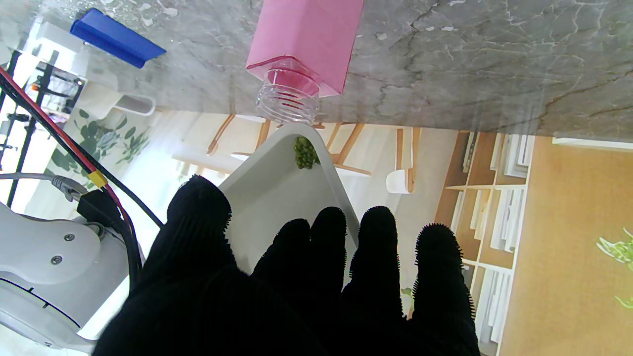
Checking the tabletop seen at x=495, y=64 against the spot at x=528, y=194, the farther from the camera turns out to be the spot at x=528, y=194.
